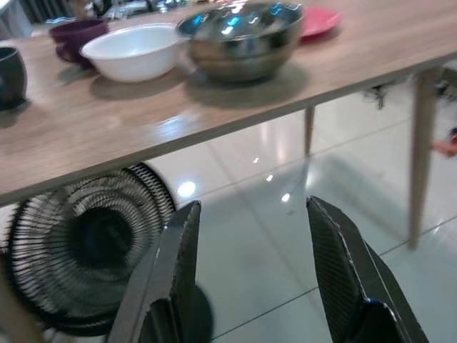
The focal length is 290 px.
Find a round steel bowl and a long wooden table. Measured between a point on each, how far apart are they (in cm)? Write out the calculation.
Round steel bowl: pixel (241, 38), depth ≈ 33.8 cm
Long wooden table: pixel (108, 121), depth ≈ 35.4 cm
Gap across the image ≈ 18.6 cm
Depth gap = 35.4 − 33.8 = 1.6 cm
Total distance = √(gap across the image² + depth gap²) = √(18.6² + 1.6²) = 18.7 cm
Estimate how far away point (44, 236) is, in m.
0.472
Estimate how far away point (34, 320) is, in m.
0.466
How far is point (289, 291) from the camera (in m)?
0.840
